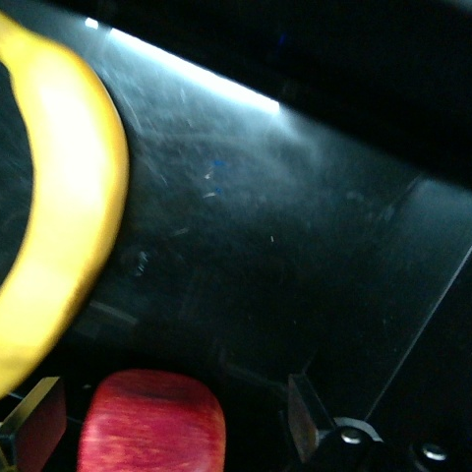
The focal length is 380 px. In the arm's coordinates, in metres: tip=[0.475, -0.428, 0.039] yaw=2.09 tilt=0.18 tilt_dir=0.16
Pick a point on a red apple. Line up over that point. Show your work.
Red apple: pixel (152, 421)
Spot straight below the gripper: (189, 331)
Gap right in the image ≈ -0.012 m
Gap up in the image ≈ -0.019 m
Image right, in the arm's axes = (cos(yaw), sin(yaw)) = (cos(2.09), sin(2.09)) = (-0.496, 0.868)
Image up, in the arm's axes = (-sin(yaw), cos(yaw)) = (-0.868, -0.496)
Move = gap right × image right + gap up × image up = -0.012 × (-0.496, 0.868) + (-0.019) × (-0.868, -0.496) = (0.022, -0.001) m
Goal = tip + move = (0.475, -0.428) + (0.022, -0.001) = (0.497, -0.429) m
Length of the move = √(0.022² + (-0.001)²) = 0.022 m
Lined up before the move (within 0.02 m)? 0.022 ≥ 0.02, so no
